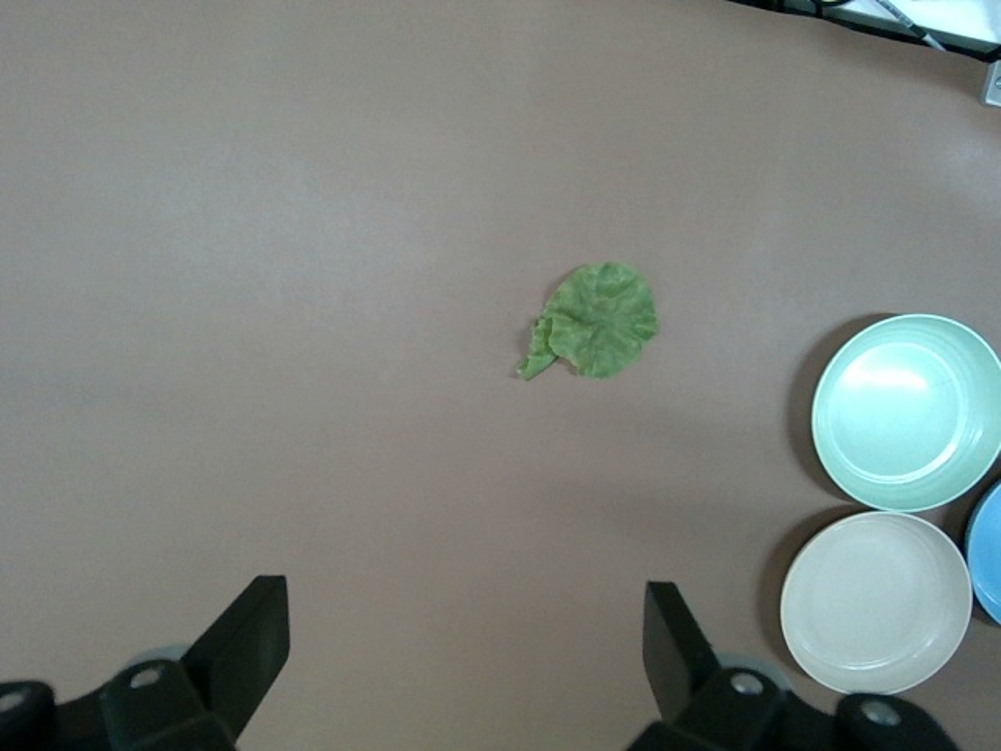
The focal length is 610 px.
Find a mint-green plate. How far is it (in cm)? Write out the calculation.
Location: (909, 395)
Endpoints: (906, 315), (906, 510)
Span in the image = 510 - 315 = 195 px
Physical span ≈ 19.7 cm
Distance from the camera = focal length · physical span / span in the image = 610 · 19.7 / 195 = 61.6 cm
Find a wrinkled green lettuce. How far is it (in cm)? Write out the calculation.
Location: (596, 324)
Endpoints: (537, 322), (658, 319)
Span in the image = √((658 - 537)² + (322 - 319)²) = 121 px
Physical span ≈ 12.0 cm
Distance from the camera = focal length · physical span / span in the image = 610 · 12.0 / 121 = 60.5 cm
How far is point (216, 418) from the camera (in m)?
0.609
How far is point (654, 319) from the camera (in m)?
0.601
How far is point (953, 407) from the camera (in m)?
0.611
